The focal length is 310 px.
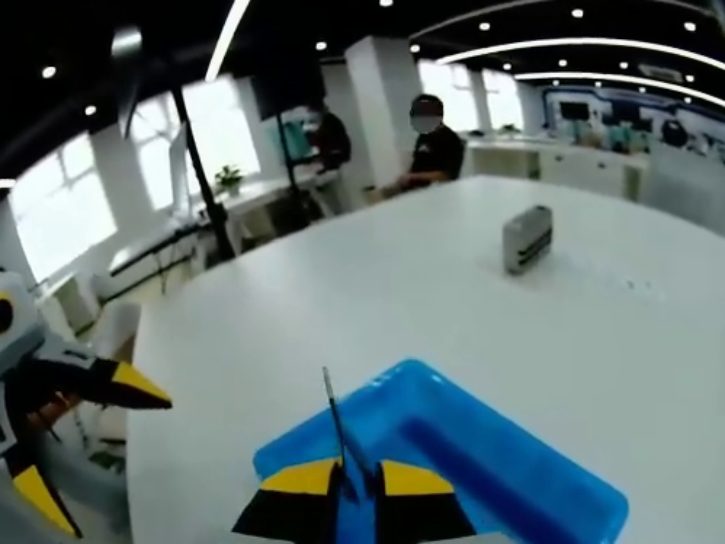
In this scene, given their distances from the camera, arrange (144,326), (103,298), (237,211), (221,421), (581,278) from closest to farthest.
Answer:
(221,421)
(581,278)
(144,326)
(237,211)
(103,298)

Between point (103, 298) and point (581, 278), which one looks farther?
point (103, 298)

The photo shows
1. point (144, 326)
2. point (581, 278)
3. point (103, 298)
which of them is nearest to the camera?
point (581, 278)

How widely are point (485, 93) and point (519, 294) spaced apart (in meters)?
6.14

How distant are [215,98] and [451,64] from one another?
12.666ft

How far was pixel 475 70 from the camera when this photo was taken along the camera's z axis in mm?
4655

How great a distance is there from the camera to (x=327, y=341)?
0.33 m

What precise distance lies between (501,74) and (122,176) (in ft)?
22.06

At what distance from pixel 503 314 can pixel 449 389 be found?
0.568 feet

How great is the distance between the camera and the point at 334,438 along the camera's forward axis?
6.63 inches

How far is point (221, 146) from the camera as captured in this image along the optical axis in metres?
3.53

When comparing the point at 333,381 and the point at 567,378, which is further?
the point at 333,381

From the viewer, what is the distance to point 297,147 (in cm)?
172.5

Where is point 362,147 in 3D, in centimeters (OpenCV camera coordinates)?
(0.9, -187.5, 437.4)

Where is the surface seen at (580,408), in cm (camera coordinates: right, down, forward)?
(17.0, 9.8, 17.7)

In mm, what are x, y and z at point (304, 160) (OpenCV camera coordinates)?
(-344, -682, 1767)

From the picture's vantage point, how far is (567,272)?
356 millimetres

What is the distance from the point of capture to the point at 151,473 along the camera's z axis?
18.0 centimetres

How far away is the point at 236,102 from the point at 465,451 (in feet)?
14.59

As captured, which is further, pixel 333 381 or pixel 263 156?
pixel 263 156

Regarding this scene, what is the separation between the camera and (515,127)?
4418 mm

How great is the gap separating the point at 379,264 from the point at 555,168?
2353 millimetres

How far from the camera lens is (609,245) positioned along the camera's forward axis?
40.9 centimetres
